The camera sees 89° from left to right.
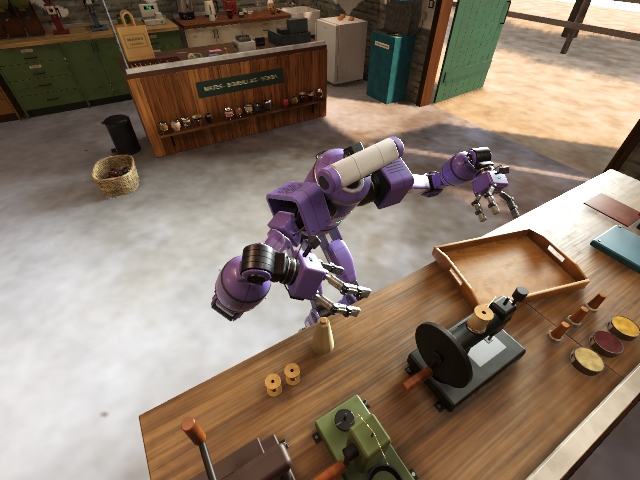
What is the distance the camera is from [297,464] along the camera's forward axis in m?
0.813

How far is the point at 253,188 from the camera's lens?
3193 mm

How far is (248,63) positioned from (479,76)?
3614mm

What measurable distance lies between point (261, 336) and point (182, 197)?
67.97 inches

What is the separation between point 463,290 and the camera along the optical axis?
46.26 inches

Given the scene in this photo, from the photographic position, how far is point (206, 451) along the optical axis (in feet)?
2.065

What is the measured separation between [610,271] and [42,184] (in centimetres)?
439.3

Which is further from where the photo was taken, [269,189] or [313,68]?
[313,68]

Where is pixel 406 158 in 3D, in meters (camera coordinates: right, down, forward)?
(0.959, -0.903, 3.626)

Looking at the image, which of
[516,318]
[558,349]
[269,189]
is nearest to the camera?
[558,349]

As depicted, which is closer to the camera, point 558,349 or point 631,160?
point 558,349

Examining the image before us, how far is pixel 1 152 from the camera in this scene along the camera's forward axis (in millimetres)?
3696

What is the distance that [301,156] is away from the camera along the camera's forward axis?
365.1cm

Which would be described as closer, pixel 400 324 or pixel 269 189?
pixel 400 324

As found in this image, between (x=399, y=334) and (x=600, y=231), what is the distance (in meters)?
1.109

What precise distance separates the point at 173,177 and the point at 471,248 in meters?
2.973

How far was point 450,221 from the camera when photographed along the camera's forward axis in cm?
283.7

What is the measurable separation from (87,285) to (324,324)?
2144mm

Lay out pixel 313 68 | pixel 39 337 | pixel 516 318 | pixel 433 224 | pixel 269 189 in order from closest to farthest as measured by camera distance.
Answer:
pixel 516 318 → pixel 39 337 → pixel 433 224 → pixel 269 189 → pixel 313 68

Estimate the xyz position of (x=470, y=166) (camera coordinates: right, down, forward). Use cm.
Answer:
(56.2, -27.4, 122.1)

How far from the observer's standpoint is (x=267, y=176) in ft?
10.992

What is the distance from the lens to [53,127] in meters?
4.170

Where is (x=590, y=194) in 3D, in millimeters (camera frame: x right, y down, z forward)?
(1371, -231, 1658)
